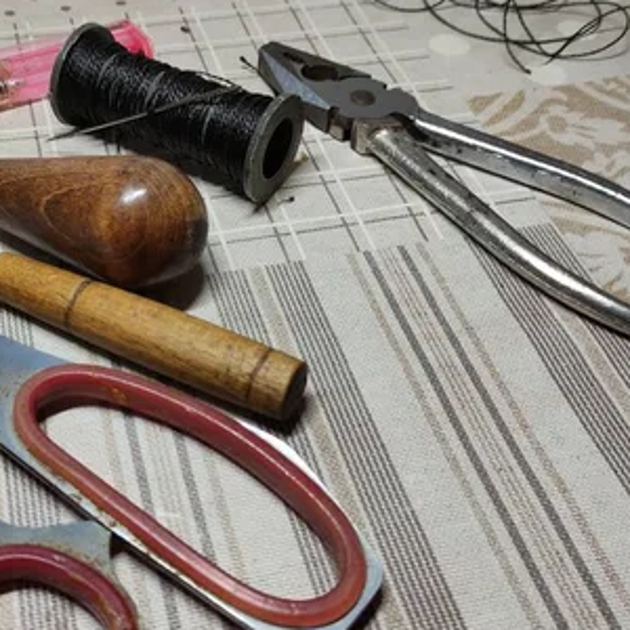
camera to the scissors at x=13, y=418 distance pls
391 mm
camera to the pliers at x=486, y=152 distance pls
482 mm
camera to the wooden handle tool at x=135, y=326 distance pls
406 mm
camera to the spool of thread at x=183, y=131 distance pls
473 mm
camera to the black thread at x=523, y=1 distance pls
584 mm
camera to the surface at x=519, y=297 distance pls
454 mm
